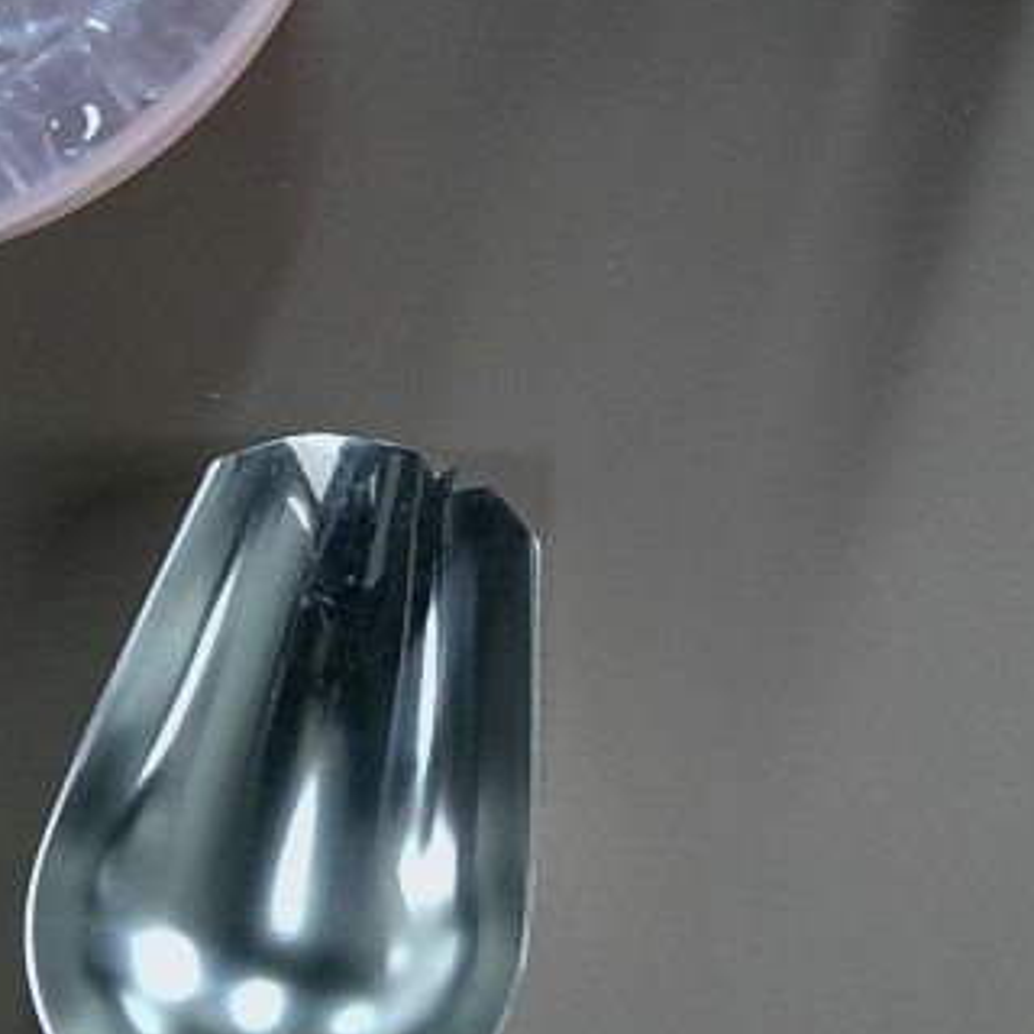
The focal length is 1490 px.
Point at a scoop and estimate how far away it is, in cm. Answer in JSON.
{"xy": [282, 883], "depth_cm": 30.2}
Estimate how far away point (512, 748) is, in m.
0.30
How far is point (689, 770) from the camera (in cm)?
32.7
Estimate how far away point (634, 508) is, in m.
0.32
